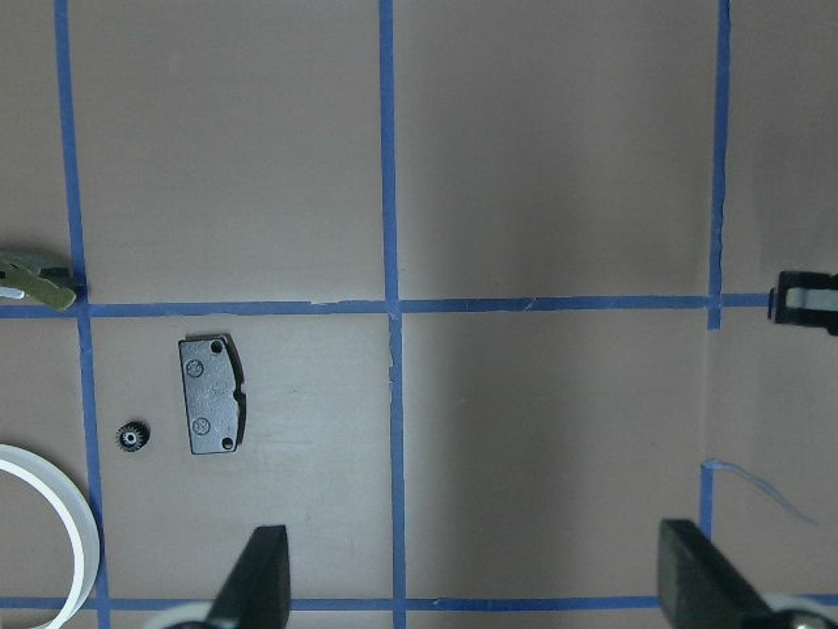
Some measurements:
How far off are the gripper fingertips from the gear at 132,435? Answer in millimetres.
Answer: 388 millimetres
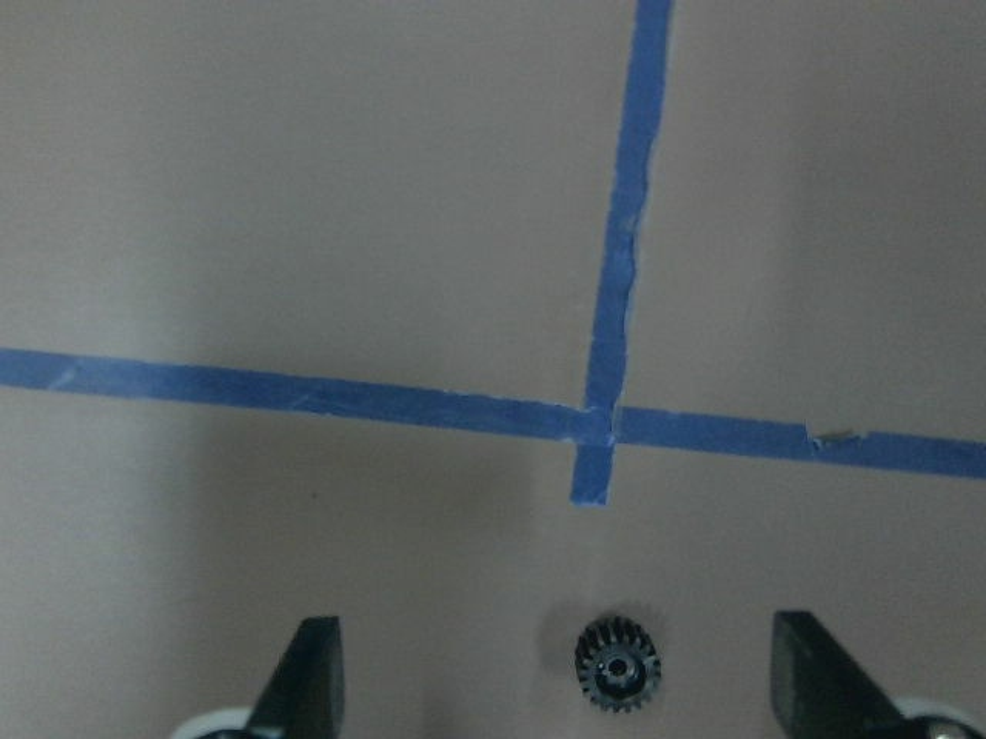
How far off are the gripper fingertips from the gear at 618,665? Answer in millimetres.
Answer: 43 millimetres
